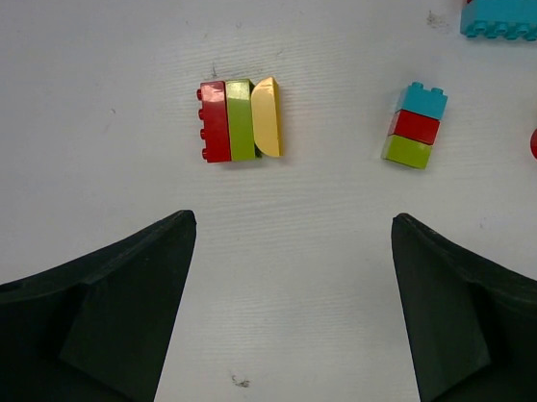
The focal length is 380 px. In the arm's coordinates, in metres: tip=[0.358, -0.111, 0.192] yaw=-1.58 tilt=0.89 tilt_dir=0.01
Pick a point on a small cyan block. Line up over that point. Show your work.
Small cyan block: pixel (512, 17)
Where the gripper would land: (302, 199)
Error right in the image ≈ 0.158 m
Error up in the image ≈ 0.139 m
Image right, in the arm's axes = (cos(yaw), sin(yaw)) = (cos(-1.58), sin(-1.58)) = (-0.009, -1.000)
Image up, in the arm's axes = (-sin(yaw), cos(yaw)) = (1.000, -0.009)
Move = error right × image right + error up × image up = 0.158 × (-0.009, -1.000) + 0.139 × (1.000, -0.009) = (0.138, -0.159) m
New position = tip + move = (0.358, -0.111) + (0.138, -0.159) = (0.496, -0.270) m
Length of the move = √(0.138² + (-0.159)²) = 0.211 m
Lined up before the move (within 0.02 m)? 0.211 ≥ 0.02, so no
